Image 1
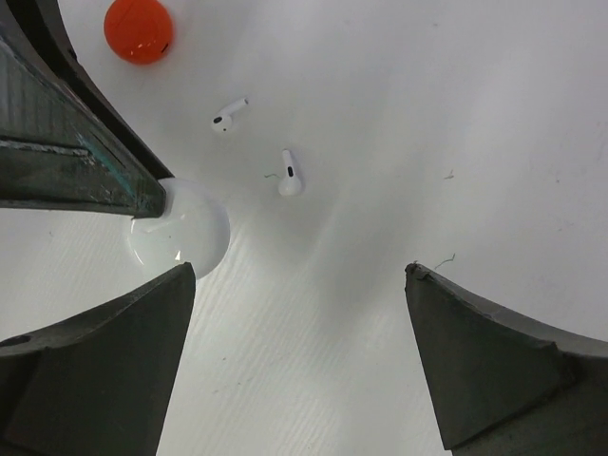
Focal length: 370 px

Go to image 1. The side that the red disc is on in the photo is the left.
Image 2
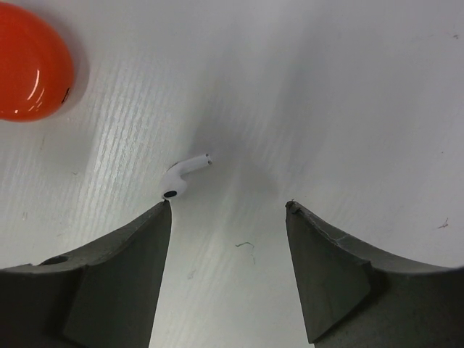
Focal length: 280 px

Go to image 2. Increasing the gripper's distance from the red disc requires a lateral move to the right.
